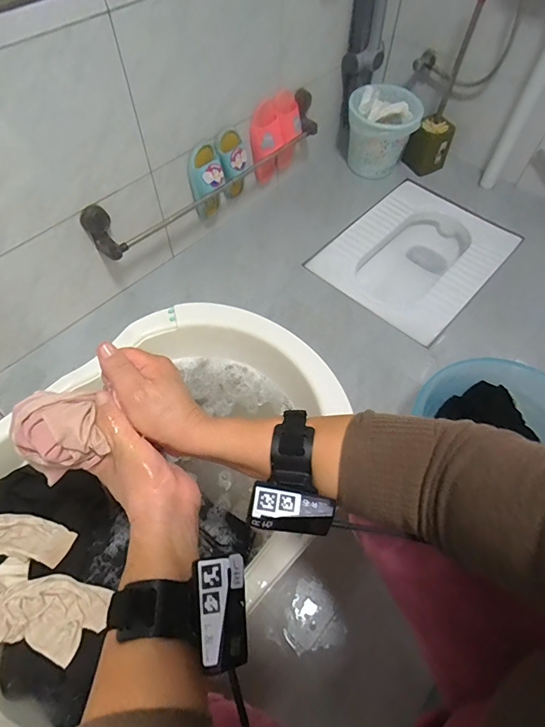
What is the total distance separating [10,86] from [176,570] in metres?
0.81

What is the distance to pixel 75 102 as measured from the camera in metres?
0.77

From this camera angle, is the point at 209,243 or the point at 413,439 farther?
the point at 209,243

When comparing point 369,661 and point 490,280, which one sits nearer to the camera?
point 369,661

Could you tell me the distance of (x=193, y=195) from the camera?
109.3 centimetres

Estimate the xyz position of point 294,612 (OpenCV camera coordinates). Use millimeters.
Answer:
(39, 456, 740)

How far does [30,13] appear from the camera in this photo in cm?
63.8

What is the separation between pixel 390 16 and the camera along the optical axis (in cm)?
135.1

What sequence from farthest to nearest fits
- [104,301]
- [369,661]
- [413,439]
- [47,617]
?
[104,301] > [369,661] > [47,617] > [413,439]

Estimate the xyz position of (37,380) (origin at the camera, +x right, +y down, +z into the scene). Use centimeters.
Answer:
(-57.5, 4.3, 99.1)

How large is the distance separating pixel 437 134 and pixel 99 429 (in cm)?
147.3

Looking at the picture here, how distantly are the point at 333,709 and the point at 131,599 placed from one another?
23.66 inches

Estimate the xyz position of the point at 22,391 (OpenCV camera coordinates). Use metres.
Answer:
(-0.601, 0.067, 0.973)

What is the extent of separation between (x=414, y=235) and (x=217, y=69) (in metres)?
0.83

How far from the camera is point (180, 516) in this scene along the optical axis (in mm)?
333

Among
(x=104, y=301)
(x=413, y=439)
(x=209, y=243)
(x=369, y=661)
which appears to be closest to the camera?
(x=413, y=439)

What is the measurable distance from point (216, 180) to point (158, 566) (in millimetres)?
996

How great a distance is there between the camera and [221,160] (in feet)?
3.54

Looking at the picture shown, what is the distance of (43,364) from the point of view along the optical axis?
1.00 meters

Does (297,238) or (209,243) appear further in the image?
(297,238)

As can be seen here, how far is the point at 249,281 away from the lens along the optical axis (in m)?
1.19

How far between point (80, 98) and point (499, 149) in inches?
53.08

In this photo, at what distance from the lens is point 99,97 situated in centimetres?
78.6
